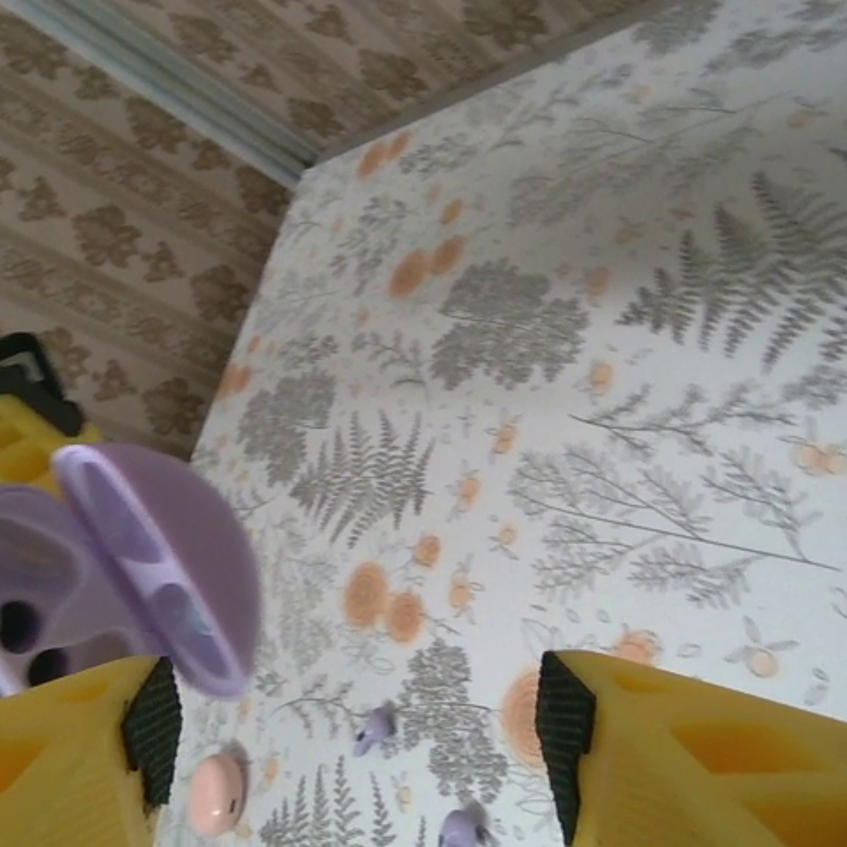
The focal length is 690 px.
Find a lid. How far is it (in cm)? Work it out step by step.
Position in the image: (172, 537)
Edges: (114, 444), (248, 676)
Size in the image = √((248 - 114)² + (676 - 444)²) = 268 px
Actual size ≈ 4.1 cm
Depth = focal length · actual size / size in the image = 690 · 4.1 / 268 = 10.6 cm
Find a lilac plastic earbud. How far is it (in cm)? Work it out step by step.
Position in the image: (378, 724)
Edges: (355, 741), (390, 716)
Size in the image = √((390 - 355)² + (741 - 716)²) = 43 px
Actual size ≈ 2.3 cm
Depth = focal length · actual size / size in the image = 690 · 2.3 / 43 = 36.9 cm
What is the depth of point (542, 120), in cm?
45.5
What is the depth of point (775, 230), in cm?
29.6
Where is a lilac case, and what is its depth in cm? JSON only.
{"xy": [53, 590], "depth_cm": 11.0}
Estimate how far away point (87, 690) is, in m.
0.079
